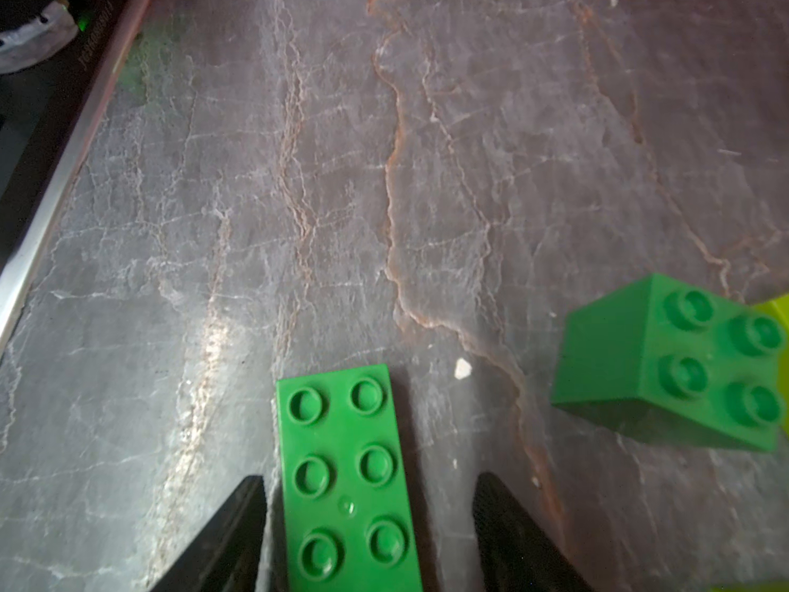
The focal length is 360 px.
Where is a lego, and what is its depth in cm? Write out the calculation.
Pixel: (354, 565)
Endpoints: (284, 510), (406, 492)
Apparent span = sqrt((406 - 284)^2 + (510 - 492)^2) = 123 px
True span ≈ 3.1 cm
Depth = focal length * true span / apparent span = 360 * 3.1 / 123 = 9.1 cm
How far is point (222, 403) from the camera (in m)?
0.114
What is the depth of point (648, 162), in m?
0.148
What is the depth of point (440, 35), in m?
0.164
